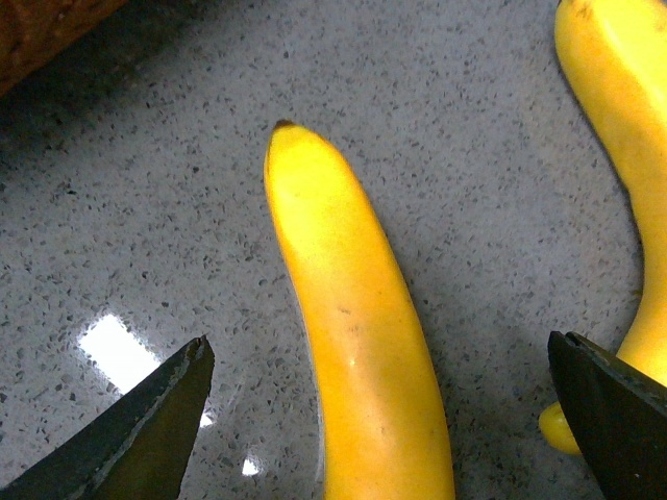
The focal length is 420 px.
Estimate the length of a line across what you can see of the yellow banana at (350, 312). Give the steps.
True size ≈ 3.2 cm
Edge pixels: (305, 322), (410, 301)
Apparent size = √((410 − 305)² + (322 − 301)²) = 107 px
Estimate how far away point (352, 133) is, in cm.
17.6
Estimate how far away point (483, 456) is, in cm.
13.9
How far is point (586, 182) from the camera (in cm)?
17.5
